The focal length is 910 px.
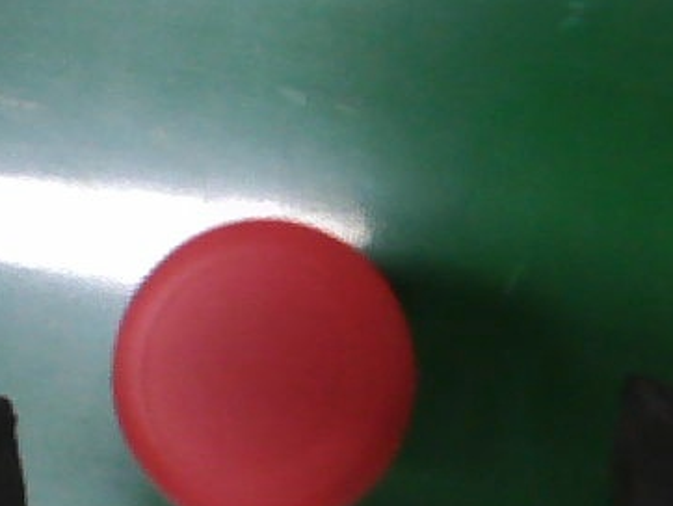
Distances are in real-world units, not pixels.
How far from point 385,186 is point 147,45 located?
0.058 m

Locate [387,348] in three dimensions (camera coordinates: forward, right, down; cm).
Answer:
(12.4, 0.7, 1.3)

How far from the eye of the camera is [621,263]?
0.188m

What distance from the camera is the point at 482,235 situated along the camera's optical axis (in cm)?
18.8

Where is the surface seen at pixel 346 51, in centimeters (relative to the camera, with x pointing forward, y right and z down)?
(19.0, 0.2, -4.2)

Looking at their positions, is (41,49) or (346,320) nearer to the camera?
(346,320)

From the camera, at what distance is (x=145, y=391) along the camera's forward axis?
122 mm

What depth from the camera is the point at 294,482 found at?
0.394 ft

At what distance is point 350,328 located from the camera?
4.83 inches

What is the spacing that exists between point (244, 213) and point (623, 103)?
81mm

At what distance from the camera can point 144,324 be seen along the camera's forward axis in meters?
0.124

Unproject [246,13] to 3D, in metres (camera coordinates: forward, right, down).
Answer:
(0.190, -0.019, -0.050)

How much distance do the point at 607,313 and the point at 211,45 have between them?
0.322ft

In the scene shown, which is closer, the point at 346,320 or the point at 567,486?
the point at 346,320

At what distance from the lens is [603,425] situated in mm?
186

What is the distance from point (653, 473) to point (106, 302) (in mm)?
116

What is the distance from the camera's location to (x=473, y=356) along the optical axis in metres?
0.187

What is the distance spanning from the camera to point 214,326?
122 mm

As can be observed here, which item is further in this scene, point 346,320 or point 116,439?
point 116,439

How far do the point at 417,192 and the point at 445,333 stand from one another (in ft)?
0.096

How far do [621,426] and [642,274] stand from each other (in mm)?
77
